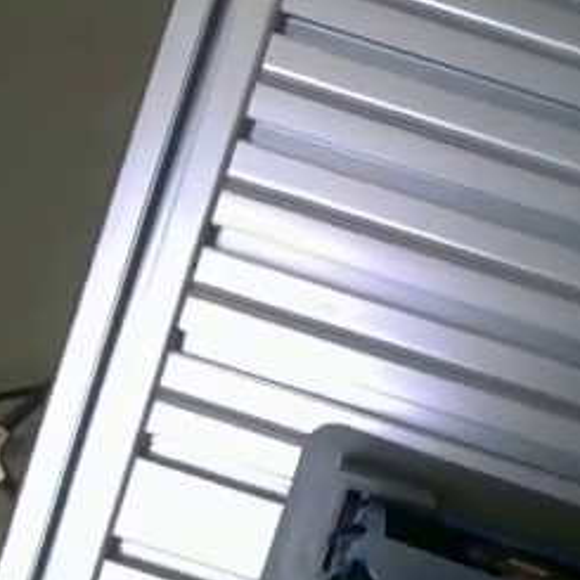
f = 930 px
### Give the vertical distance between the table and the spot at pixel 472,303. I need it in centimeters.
0.0

